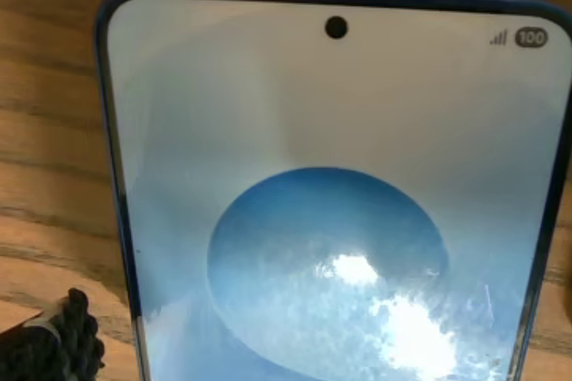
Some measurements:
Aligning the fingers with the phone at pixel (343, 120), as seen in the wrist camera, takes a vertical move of 4.2 cm up.
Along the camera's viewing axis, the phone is 8.1 cm out.
